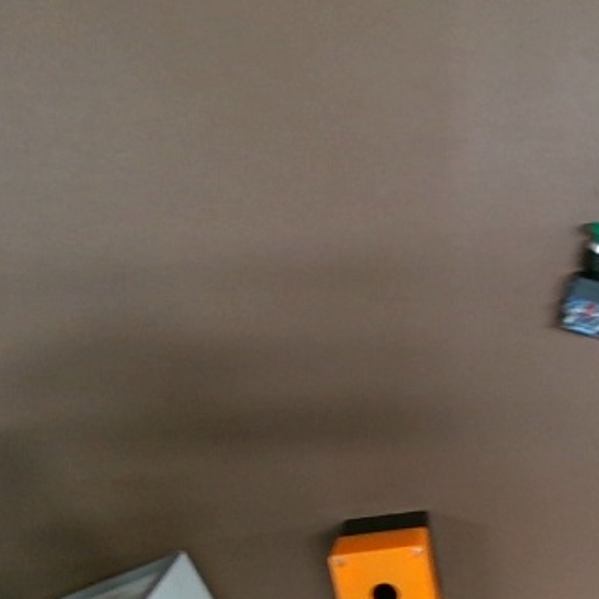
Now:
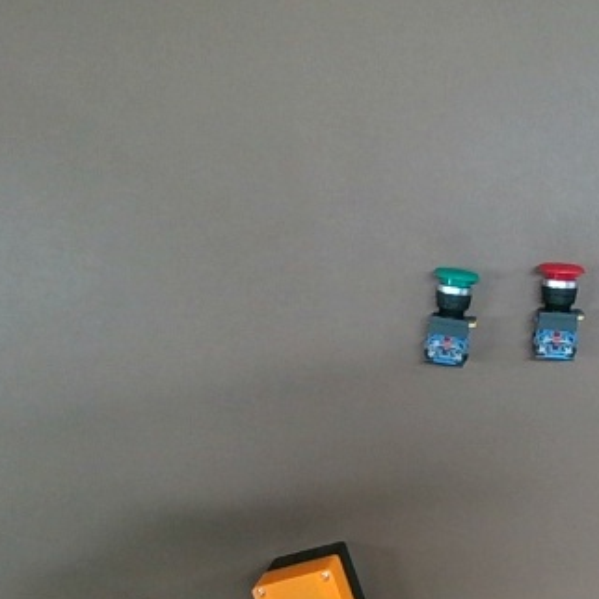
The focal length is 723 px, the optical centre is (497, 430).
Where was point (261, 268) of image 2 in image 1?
[386, 193]
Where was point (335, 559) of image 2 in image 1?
[423, 532]
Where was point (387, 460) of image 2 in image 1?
[493, 429]
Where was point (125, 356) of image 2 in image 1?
[210, 272]
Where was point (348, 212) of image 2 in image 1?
[499, 142]
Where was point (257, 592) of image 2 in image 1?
[335, 561]
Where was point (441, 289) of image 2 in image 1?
[593, 247]
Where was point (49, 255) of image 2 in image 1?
[135, 140]
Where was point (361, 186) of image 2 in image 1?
[520, 114]
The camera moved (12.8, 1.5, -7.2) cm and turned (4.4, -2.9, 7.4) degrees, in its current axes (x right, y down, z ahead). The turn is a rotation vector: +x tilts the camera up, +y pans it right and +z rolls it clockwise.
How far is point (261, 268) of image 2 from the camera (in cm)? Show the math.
Same point in image 1: (386, 193)
Lens distortion: small
Without the rotation = (386, 193) rotated by (-4.4, 2.9, -7.4) degrees = (400, 268)
Disparity in x = 400 - 261 = 139 px
Pixels from centre = 400 - 497 = -97 px
Depth = (focal length · move right - pixels from centre · move ahead) / disparity = (723 · 12.8 - (-97) · (-7.2)) / 139 = (9254.4 - 698.4) / 139 = 8556 / 139 = 61.6 cm
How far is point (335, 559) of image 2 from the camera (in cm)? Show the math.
Same point in image 1: (423, 532)
Lens distortion: small
Without the rotation = (423, 532) rotated by (-4.4, 2.9, -7.4) degrees = (476, 595)
Disparity in x = 476 - 335 = 141 px
Pixels from centre = 476 - 497 = -21 px
Depth = (focal length · move right - pixels from centre · move ahead) / disparity = (723 · 12.8 - (-21) · (-7.2)) / 141 = (9254.4 - 151.2) / 141 = 9103.2 / 141 = 64.6 cm
